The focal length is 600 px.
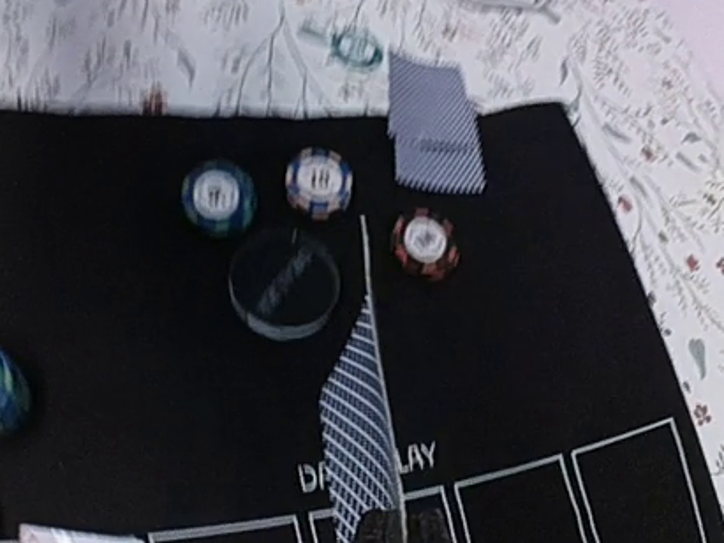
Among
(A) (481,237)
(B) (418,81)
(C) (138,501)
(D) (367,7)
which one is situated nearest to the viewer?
(C) (138,501)

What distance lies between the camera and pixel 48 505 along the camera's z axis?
0.242 metres

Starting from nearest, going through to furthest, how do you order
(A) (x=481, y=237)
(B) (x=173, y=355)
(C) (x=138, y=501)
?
(C) (x=138, y=501) → (B) (x=173, y=355) → (A) (x=481, y=237)

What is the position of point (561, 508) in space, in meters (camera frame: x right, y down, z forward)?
(0.109, 0.134, 0.306)

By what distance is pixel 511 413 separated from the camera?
326 mm

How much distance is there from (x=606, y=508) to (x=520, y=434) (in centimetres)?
7.0

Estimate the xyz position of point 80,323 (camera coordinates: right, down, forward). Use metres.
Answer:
(-0.144, 0.028, 0.285)

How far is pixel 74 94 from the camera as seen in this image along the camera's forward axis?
0.345 m

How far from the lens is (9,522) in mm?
232

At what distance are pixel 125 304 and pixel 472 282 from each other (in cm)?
19.9

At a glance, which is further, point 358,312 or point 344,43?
point 344,43

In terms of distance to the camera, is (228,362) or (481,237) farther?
(481,237)

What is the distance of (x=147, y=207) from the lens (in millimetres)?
323

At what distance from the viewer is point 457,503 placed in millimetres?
295

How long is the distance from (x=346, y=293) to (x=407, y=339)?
1.68 inches

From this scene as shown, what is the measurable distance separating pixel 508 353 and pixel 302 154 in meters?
0.174

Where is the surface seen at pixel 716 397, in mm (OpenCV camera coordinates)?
(252, 95, 374)

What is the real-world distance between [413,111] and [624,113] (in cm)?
21.7

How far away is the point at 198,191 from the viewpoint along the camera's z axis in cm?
32.4

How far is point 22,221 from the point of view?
0.970ft

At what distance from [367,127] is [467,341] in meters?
0.155

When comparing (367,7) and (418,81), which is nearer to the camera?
(418,81)

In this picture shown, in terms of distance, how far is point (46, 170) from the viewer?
0.313 meters
